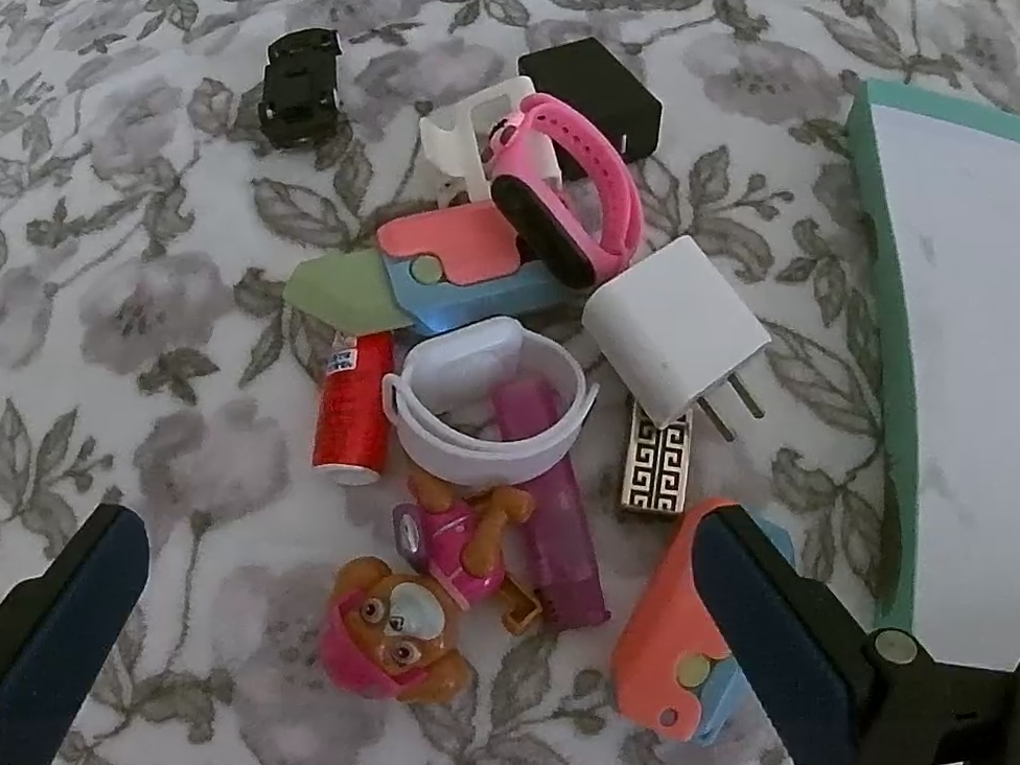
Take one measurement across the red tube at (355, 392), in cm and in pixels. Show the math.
Actual size ≈ 4.8 cm
Endpoints: (347, 483), (360, 336)
Apparent size = √((360 - 347)² + (483 - 336)²) = 148 px
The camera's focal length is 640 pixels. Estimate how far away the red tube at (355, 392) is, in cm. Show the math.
Depth = focal length × actual size / apparent size = 640 × 4.8 / 148 = 20.8 cm
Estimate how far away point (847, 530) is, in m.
0.171
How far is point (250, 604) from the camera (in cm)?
19.8
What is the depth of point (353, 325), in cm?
20.7
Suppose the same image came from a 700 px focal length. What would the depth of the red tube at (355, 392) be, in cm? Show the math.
Depth = focal length × actual size / apparent size = 700 × 4.8 / 148 = 22.7 cm
